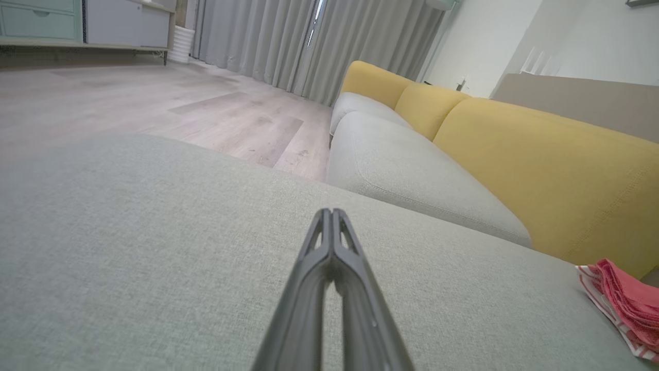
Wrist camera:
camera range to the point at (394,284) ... 25.1 cm.
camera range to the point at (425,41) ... 315.8 cm.
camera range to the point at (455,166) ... 100.7 cm.
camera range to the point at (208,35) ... 317.9 cm.
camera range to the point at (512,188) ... 87.1 cm.
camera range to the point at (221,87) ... 236.5 cm.
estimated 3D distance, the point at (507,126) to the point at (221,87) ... 233.4 cm.
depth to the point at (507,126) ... 101.7 cm.
